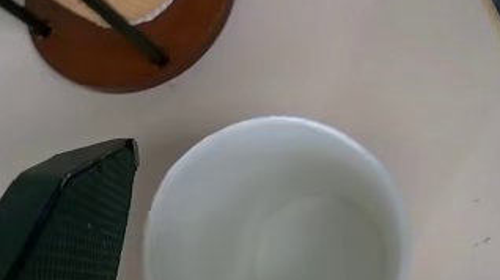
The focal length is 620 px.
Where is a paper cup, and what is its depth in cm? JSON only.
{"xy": [279, 243], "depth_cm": 25.2}
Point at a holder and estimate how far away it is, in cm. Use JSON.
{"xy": [117, 58], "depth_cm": 28.2}
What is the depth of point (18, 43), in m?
0.304
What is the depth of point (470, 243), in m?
0.241
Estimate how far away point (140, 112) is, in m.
0.283
